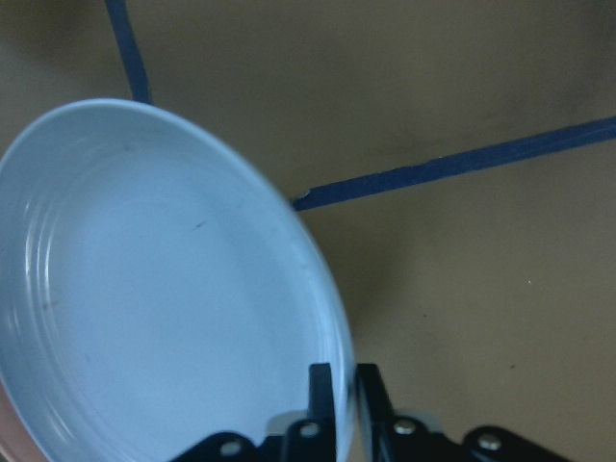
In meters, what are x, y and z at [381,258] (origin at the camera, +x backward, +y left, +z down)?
(-0.225, -0.036, 0.014)

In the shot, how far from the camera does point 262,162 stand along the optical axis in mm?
222

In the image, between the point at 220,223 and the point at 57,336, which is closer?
the point at 220,223

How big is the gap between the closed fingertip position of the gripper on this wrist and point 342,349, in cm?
1.8

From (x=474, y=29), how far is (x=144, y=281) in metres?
0.190

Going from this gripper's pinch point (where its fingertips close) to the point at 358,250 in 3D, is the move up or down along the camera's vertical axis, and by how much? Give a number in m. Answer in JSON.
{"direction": "up", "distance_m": 0.048}

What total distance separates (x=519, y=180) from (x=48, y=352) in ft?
0.799

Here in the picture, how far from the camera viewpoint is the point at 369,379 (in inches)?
5.66

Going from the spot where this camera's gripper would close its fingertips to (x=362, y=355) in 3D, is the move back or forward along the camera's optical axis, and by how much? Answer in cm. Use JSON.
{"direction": "forward", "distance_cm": 7.7}

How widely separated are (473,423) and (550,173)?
13.6 cm

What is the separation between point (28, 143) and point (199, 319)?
103 mm

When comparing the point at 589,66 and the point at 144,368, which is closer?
the point at 589,66

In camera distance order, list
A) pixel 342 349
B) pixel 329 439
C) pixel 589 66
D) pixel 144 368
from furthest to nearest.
pixel 144 368
pixel 589 66
pixel 342 349
pixel 329 439

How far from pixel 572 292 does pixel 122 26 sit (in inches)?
10.04

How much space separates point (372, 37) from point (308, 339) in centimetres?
13.9

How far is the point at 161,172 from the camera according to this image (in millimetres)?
185

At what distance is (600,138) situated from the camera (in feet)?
0.665

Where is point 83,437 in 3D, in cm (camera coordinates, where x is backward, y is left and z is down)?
(-22.3, 11.4, 10.4)

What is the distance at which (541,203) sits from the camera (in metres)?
0.211

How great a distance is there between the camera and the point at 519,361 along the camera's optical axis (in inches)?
9.00

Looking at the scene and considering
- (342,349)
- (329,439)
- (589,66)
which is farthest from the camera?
(589,66)

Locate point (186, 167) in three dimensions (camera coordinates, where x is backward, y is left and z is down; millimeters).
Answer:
(-182, 50, -26)

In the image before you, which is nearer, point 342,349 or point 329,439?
point 329,439

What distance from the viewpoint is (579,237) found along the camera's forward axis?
0.697ft

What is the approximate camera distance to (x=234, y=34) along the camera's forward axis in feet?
0.697

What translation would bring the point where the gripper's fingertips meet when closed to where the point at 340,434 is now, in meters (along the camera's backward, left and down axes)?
(0.009, 0.002, 0.011)

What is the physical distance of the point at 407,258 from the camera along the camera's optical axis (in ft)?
0.735
